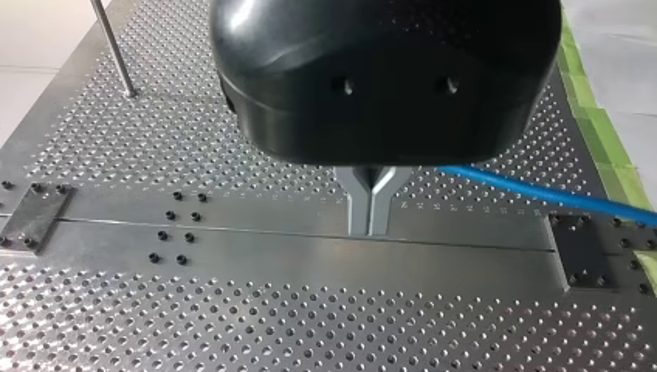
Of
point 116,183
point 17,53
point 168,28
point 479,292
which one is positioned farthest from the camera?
point 17,53

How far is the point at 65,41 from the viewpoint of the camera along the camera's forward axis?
1732 millimetres

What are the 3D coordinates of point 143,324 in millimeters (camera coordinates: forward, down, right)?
(467, 122, -188)

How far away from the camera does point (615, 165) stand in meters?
0.624

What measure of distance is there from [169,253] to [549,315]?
0.408m

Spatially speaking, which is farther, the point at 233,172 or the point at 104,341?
the point at 233,172

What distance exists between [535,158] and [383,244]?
25.5 cm

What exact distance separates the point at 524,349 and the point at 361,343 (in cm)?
15.8

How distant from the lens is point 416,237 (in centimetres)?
54.3

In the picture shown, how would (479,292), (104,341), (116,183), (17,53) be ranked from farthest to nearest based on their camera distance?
(17,53), (116,183), (479,292), (104,341)

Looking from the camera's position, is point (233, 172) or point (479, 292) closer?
point (479, 292)

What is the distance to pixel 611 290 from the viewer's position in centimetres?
50.2

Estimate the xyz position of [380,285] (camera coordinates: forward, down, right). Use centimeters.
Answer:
(50.2, 9.1, 5.0)

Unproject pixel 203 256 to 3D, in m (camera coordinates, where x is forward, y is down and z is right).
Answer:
(0.521, 0.062, -0.144)

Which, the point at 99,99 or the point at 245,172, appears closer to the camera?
the point at 245,172

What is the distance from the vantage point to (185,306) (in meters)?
0.481

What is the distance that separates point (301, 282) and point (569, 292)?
11.19 inches

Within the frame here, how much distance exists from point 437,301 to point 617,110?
446 millimetres

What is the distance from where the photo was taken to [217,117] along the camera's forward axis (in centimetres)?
67.5

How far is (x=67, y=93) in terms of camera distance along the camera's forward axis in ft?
2.301

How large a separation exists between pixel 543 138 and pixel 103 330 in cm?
59.1

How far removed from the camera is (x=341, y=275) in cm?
50.9

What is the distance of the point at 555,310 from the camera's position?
48.6 cm
